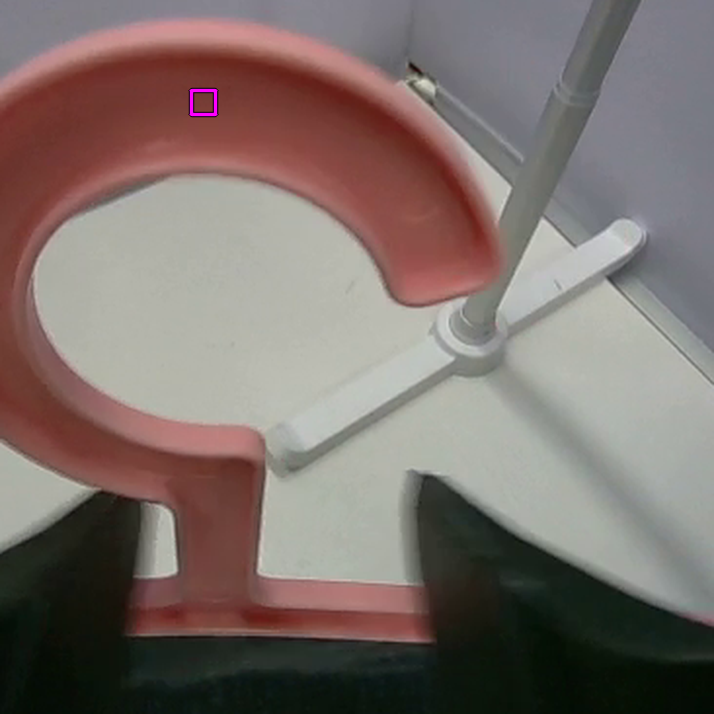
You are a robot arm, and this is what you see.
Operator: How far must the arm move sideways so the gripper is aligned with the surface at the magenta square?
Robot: Left by 0.2 inches.
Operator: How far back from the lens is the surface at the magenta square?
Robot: 2.6 inches.
